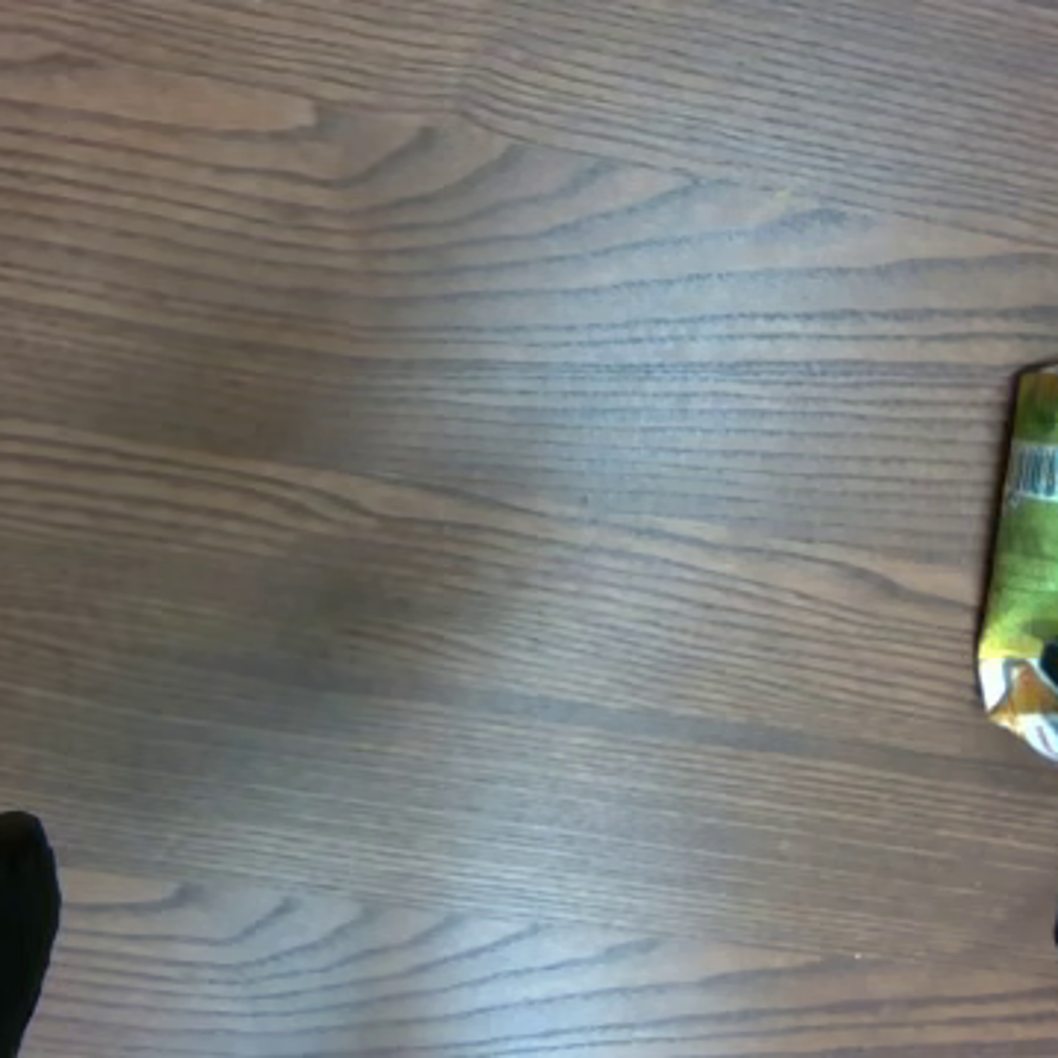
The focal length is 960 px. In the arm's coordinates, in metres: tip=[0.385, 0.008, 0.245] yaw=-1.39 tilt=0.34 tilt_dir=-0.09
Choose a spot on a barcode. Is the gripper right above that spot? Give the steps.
Barcode: pixel (1044, 465)
Spot straight below the gripper: (471, 535)
Offset right in the picture ≈ 0.199 m
Offset up in the picture ≈ 0.029 m
Picture right, in the arm's axes = (cos(yaw), sin(yaw)) = (cos(-1.39), sin(-1.39)) = (0.180, -0.984)
Picture up, in the arm's axes = (-sin(yaw), cos(yaw)) = (0.984, 0.180)
Move = offset right × picture right + offset up × picture up = 0.199 × (0.180, -0.984) + 0.029 × (0.984, 0.180) = (0.064, -0.191) m
Goal = tip + move = (0.385, 0.008) + (0.064, -0.191) = (0.449, -0.183) m
Distance to move = √(0.064² + (-0.191)²) = 0.201 m
Lined up (within 0.02 m)? 0.201 ≥ 0.02, so no
